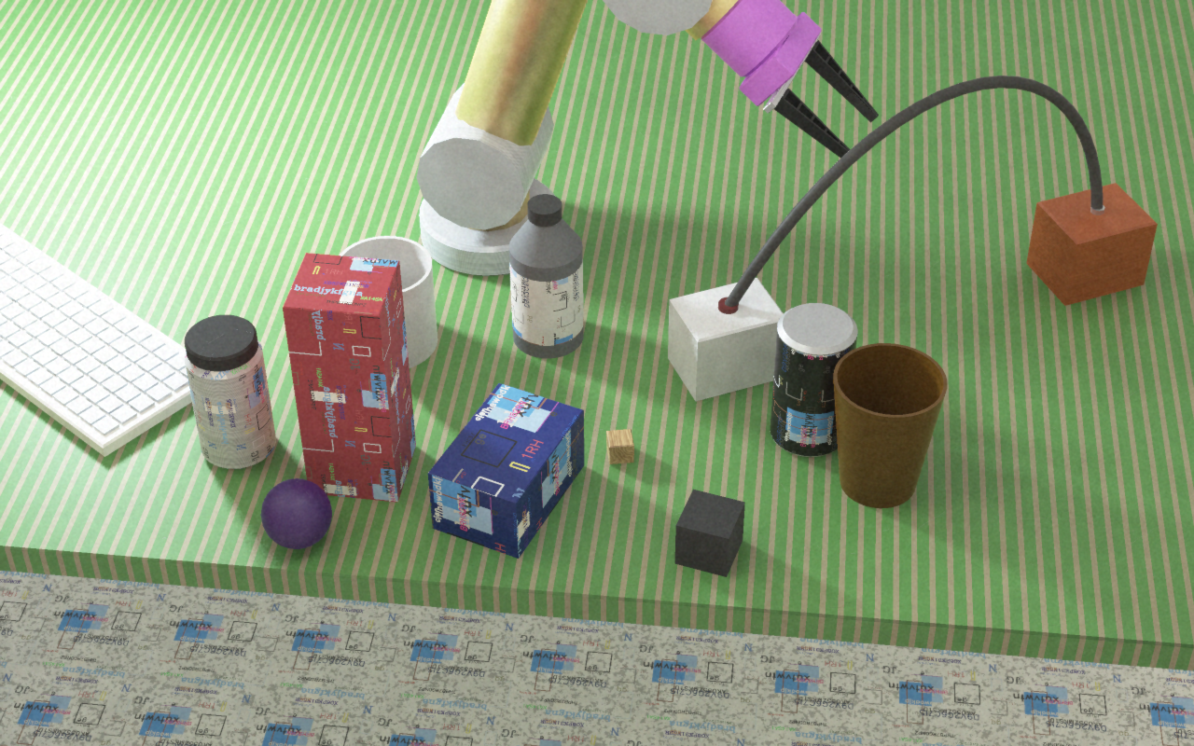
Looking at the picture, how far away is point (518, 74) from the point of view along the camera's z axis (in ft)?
5.690

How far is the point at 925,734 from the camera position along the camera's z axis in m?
2.615

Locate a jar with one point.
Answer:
[229,392]

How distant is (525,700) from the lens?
104.80 inches

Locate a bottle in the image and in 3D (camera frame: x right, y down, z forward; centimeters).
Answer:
(547,282), at (-4.4, -7.9, 171.3)

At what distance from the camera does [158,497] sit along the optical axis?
1638 millimetres

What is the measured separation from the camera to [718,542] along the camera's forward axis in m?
1.544

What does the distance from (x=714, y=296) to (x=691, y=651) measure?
3.614ft

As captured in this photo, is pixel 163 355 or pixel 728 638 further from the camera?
pixel 728 638

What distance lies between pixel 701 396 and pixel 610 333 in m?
0.124

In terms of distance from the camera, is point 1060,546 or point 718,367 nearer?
point 1060,546

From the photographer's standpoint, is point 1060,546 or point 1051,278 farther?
point 1051,278

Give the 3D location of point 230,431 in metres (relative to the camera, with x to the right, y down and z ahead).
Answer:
(-0.304, 0.048, 1.628)

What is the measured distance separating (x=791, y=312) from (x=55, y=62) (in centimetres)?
96.7

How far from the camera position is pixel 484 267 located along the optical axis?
6.071ft

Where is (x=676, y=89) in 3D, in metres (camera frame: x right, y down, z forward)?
(0.086, -0.305, 2.107)

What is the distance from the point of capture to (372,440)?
158.9 cm

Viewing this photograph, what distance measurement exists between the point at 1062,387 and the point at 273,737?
1308 mm

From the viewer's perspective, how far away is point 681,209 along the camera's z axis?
76.45 inches
